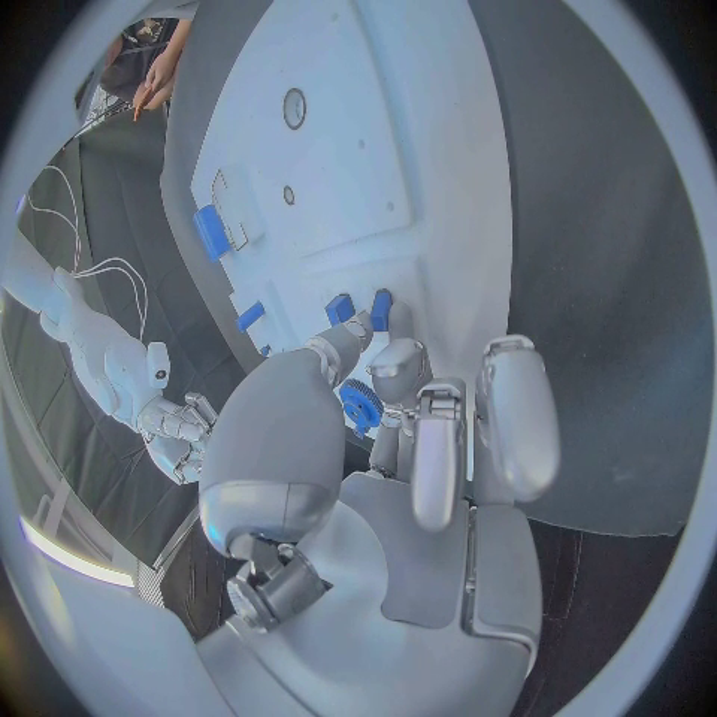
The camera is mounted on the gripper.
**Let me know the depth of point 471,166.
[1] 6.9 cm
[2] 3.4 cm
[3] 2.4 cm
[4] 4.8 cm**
[1] 6.9 cm

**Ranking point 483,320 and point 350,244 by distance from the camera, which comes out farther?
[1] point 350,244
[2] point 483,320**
[1] point 350,244

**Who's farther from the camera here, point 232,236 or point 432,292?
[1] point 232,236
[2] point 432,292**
[1] point 232,236

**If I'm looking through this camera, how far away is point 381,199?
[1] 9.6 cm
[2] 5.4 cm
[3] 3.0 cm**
[1] 9.6 cm

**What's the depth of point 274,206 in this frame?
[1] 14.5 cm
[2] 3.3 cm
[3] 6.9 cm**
[1] 14.5 cm

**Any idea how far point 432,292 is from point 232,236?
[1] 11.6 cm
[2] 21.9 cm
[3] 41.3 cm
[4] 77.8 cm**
[2] 21.9 cm

